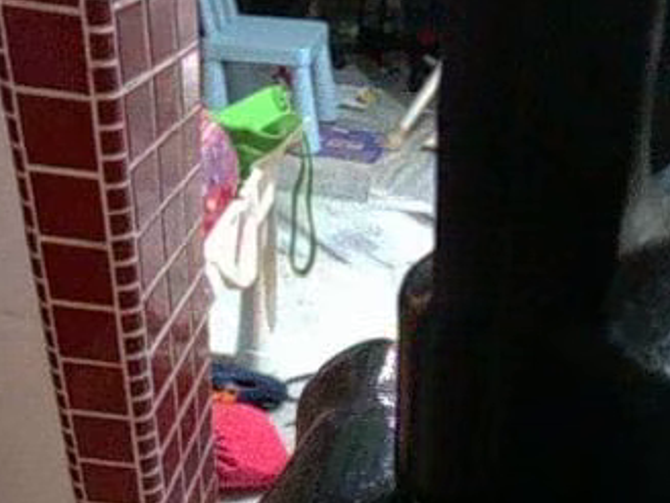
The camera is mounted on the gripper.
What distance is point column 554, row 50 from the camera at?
Looks like 53 mm.
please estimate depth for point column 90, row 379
679 mm or so.
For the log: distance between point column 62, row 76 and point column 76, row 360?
The distance is about 223 mm.
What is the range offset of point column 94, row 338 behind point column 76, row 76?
Close to 95 mm.
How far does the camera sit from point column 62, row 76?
Point column 62, row 76 sits about 564 mm away.
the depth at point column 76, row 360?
Looks like 672 mm.
